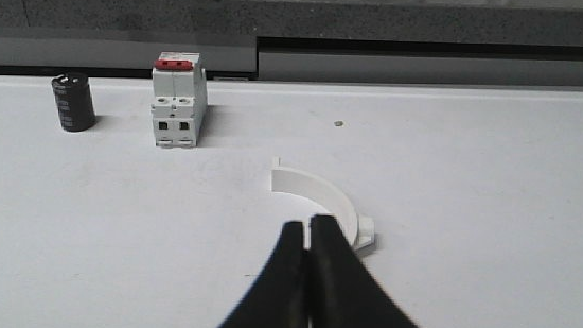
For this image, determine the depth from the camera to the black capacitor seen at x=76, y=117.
0.467 metres
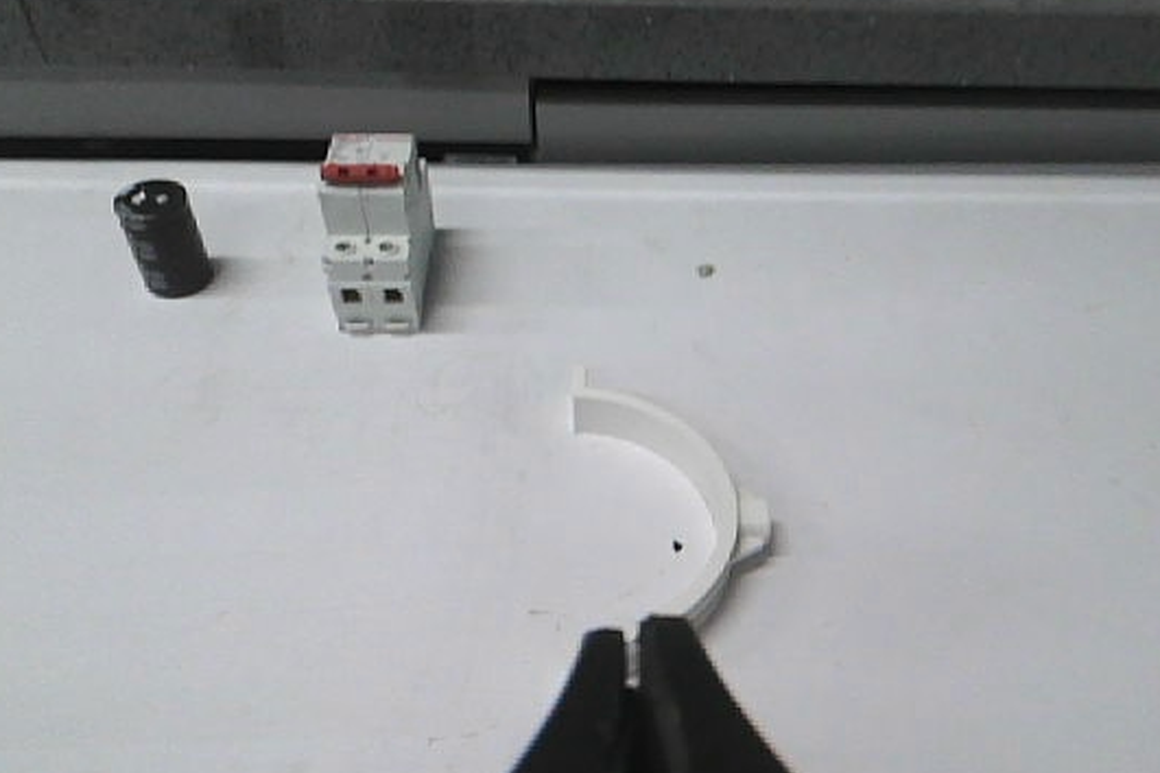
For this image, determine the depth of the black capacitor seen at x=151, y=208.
0.456 metres
